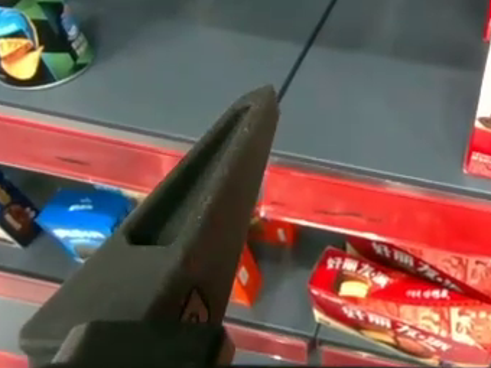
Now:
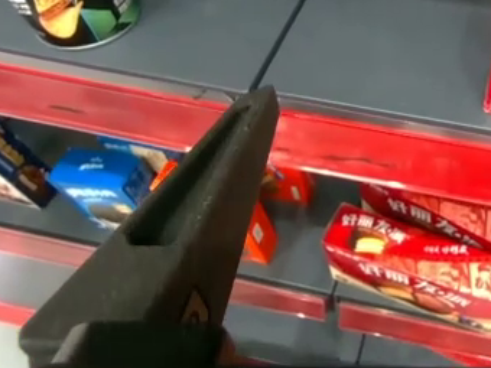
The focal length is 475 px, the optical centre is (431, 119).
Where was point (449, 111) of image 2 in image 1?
[432, 171]
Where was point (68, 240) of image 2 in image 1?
[49, 280]
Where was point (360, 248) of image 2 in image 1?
[344, 292]
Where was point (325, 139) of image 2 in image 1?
[317, 195]
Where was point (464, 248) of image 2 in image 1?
[445, 293]
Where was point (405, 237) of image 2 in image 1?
[388, 281]
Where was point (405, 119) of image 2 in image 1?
[389, 177]
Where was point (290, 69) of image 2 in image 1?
[287, 129]
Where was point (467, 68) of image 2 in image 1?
[448, 130]
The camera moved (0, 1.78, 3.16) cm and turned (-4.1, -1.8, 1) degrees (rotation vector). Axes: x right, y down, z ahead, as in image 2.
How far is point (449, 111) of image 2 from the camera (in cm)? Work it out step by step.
Same point in image 1: (432, 171)
Lens distortion: small
Without the rotation = (432, 171) rotated by (4.1, 1.8, -1) degrees = (447, 137)
Parallax in y = 137 - 111 = 26 px
Pixels from centre = 137 - 119 = 18 px
Depth = (focal length × move down - pixels from centre × move ahead) / parallax = (475 × 1.78 - 18 × 3.16) / 26 = (845.5 - 56.88) / 26 = 788.62 / 26 = 30.3 cm
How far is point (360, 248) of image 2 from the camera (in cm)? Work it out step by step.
Same point in image 1: (344, 292)
Lens distortion: small
Without the rotation = (344, 292) rotated by (4.1, 1.8, -1) degrees = (364, 255)
Parallax in y = 255 - 248 = 7 px, too small to triangulate
Estimated depth ≈ 58.1 cm
